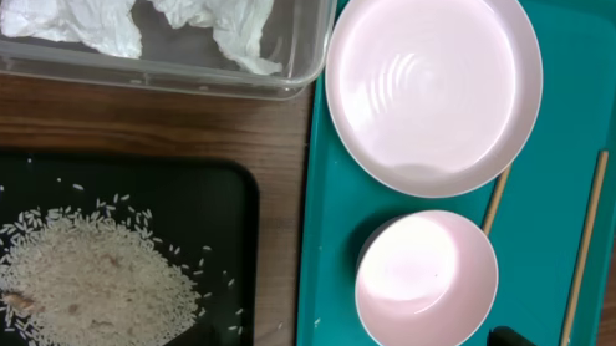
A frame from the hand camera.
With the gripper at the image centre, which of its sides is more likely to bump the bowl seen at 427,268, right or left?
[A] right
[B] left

A

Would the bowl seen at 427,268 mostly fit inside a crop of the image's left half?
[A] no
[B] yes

A

